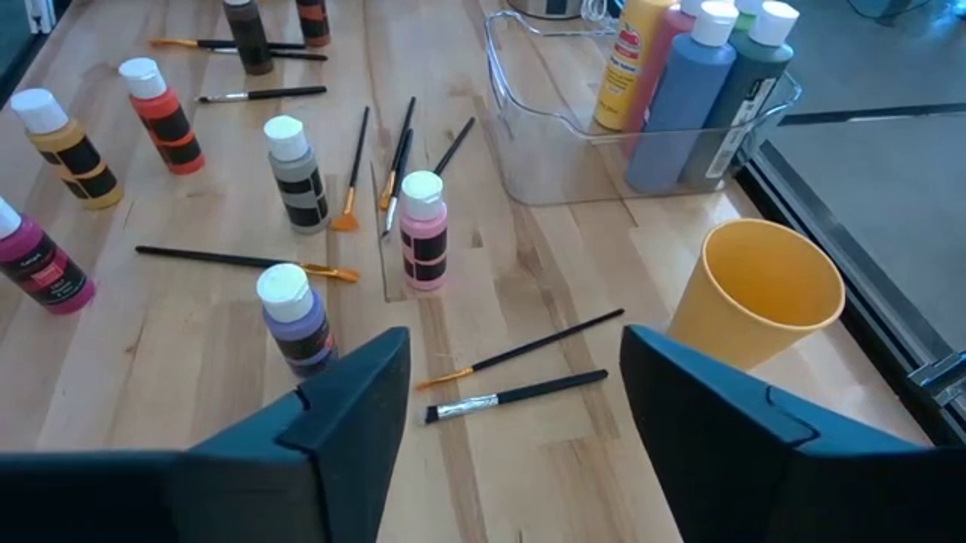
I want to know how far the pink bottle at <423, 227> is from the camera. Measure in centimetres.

Close to 33.2 cm.

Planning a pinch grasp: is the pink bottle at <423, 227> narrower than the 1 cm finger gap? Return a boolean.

False

